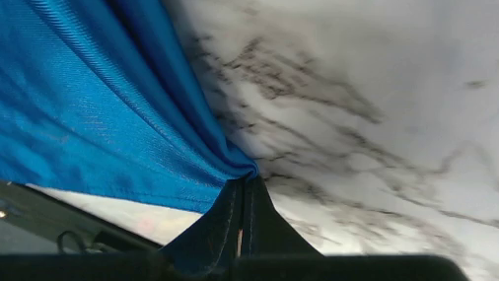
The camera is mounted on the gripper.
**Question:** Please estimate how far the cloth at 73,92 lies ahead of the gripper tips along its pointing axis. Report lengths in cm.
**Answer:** Close to 1.7 cm.

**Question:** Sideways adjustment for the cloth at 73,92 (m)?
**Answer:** 0.060 m left, approximately.

